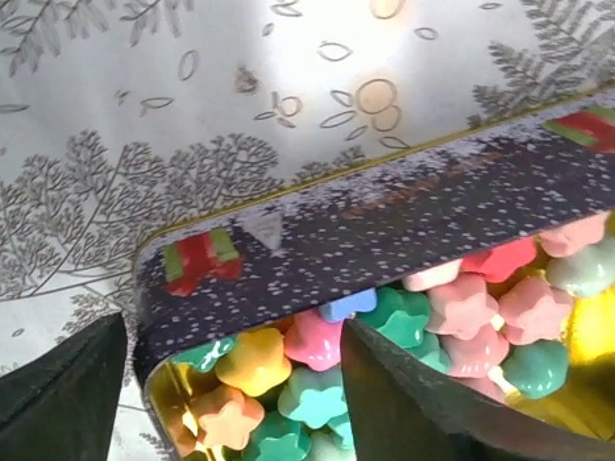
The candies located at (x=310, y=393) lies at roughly 18.1 cm from the camera.
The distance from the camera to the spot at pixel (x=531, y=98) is 17.7 cm.
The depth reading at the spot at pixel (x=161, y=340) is 11.8 cm.
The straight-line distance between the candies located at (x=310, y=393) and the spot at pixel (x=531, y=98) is 11.2 cm.
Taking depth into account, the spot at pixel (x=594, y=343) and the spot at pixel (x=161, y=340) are 18.4 cm apart.
